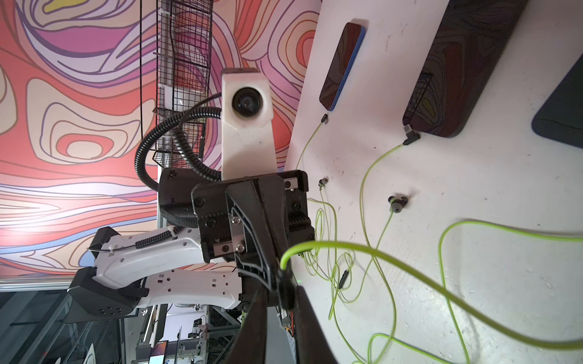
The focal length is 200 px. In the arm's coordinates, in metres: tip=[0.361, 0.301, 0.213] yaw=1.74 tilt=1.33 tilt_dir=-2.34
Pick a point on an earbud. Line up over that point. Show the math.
Earbud: at (397, 202)
Where the gripper would land: (283, 298)
Error right in the image ≈ -0.072 m (as if seen from straight overhead; perspective puts the point's pixel right of the landing spot)
Error up in the image ≈ 0.095 m
Image right, in the arm's axes = (cos(yaw), sin(yaw)) = (cos(1.74), sin(1.74)) = (-0.168, 0.986)
Image up, in the arm's axes = (-sin(yaw), cos(yaw)) = (-0.986, -0.168)
Move = error right × image right + error up × image up = -0.072 × (-0.168, 0.986) + 0.095 × (-0.986, -0.168) = (-0.082, -0.087) m
New position = tip + move = (0.361, 0.301) + (-0.082, -0.087) = (0.279, 0.214) m
Distance to move = √((-0.082)² + (-0.087)²) = 0.120 m
Lined up before moving (within 0.02 m)? 0.120 ≥ 0.02, so no
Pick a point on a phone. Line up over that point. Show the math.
Phone: at (353, 33)
Where the gripper would land: (283, 298)
Error right in the image ≈ -0.069 m (as if seen from straight overhead; perspective puts the point's pixel right of the landing spot)
Error up in the image ≈ 0.408 m
Image right, in the arm's axes = (cos(yaw), sin(yaw)) = (cos(1.74), sin(1.74)) = (-0.168, 0.986)
Image up, in the arm's axes = (-sin(yaw), cos(yaw)) = (-0.986, -0.168)
Move = error right × image right + error up × image up = -0.069 × (-0.168, 0.986) + 0.408 × (-0.986, -0.168) = (-0.391, -0.137) m
New position = tip + move = (0.361, 0.301) + (-0.391, -0.137) = (-0.030, 0.164) m
Distance to move = √((-0.391)² + (-0.137)²) = 0.414 m
Lined up before moving (within 0.02 m)? 0.414 ≥ 0.02, so no
